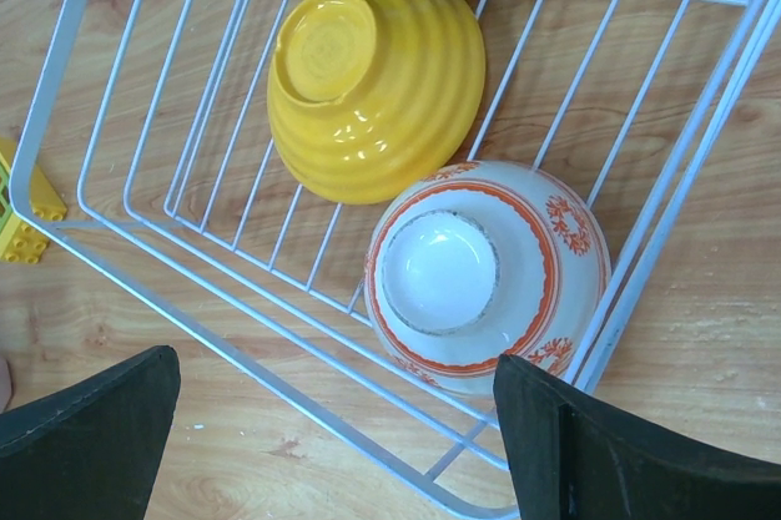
Straight-line range from the fingertips to the yellow bowl @ (x=381, y=94): 14.4 centimeters.
The remaining forward travel before the fingers are even with the red-and-white bowl @ (x=487, y=281) is 4.7 centimeters.
The dish rack @ (x=243, y=359) lies ahead of the gripper tips, along the gripper axis, by 3.6 centimeters.
From the hand's current position, the red-and-white bowl @ (x=487, y=281) is to the right.
